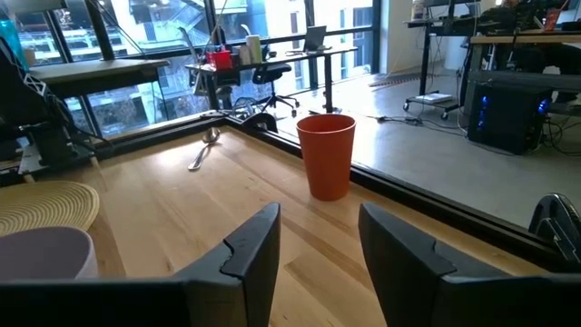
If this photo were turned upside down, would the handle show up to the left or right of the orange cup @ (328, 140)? Right.
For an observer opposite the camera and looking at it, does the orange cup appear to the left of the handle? Yes.
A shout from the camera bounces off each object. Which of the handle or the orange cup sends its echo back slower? The handle.
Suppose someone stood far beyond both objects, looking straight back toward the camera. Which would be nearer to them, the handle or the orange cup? The handle.
